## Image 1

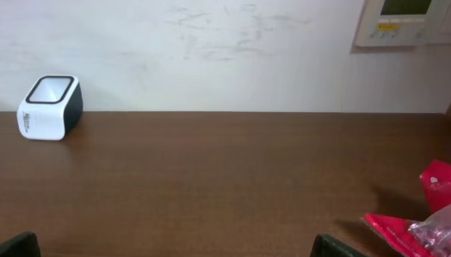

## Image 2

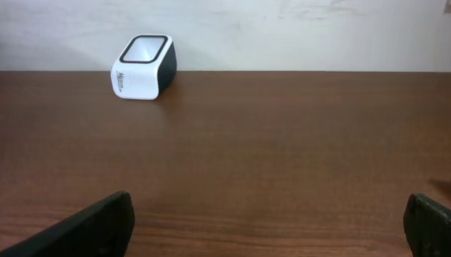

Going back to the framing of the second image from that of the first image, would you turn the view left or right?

Left

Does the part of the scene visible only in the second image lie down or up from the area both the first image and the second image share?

Down

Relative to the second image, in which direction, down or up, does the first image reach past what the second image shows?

Up

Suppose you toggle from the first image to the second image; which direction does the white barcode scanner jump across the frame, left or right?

Right

